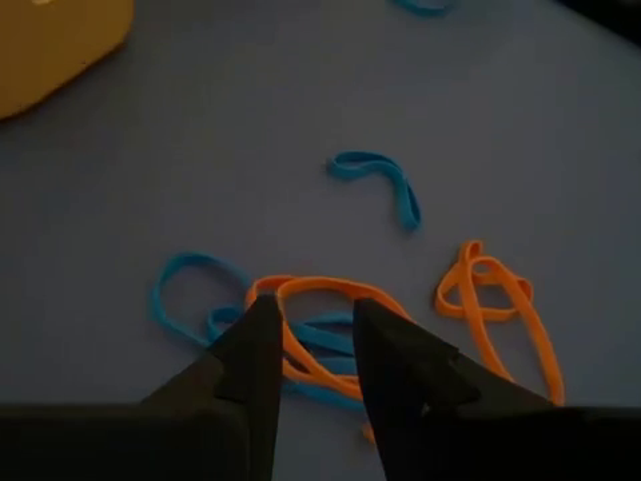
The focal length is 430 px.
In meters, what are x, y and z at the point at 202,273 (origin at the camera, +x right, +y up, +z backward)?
(-0.050, -0.014, -0.178)

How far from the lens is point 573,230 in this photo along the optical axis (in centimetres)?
27.6

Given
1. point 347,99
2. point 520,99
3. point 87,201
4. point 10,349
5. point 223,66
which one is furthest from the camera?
point 520,99

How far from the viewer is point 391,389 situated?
8.1 centimetres

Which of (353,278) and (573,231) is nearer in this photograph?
(353,278)

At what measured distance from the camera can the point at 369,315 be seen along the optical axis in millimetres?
94

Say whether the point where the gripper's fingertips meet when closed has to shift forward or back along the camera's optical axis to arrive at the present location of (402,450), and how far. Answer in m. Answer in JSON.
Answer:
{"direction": "back", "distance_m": 0.033}

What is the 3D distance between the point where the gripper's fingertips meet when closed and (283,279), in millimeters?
72

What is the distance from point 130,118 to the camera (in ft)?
0.673

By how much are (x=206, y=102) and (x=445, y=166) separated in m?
0.144

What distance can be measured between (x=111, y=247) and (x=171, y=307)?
0.036m

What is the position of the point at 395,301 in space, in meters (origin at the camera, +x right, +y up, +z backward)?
(0.034, -0.028, -0.204)

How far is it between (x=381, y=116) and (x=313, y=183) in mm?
77

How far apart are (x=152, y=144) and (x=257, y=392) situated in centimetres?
17.0

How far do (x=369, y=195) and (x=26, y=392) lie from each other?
6.86 inches

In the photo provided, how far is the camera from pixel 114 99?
20.8 centimetres

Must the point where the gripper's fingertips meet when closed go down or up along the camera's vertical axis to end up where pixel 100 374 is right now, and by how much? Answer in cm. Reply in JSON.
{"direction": "down", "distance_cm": 2.7}

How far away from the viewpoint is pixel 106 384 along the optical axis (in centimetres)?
14.3

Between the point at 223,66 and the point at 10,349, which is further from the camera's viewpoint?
the point at 223,66

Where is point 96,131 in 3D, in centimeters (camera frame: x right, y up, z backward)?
(-10.6, 5.1, -19.5)

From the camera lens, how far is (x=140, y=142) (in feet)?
0.656

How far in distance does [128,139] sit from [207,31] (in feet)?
0.332

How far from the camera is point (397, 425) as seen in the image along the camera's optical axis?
3.09 inches

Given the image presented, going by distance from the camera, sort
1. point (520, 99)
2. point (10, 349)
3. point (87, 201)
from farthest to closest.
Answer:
point (520, 99), point (87, 201), point (10, 349)

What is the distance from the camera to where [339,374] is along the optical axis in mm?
169

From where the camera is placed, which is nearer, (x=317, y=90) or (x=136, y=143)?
(x=136, y=143)

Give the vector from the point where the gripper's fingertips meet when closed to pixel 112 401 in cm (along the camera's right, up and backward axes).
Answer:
(-7.1, -3.5, -3.2)
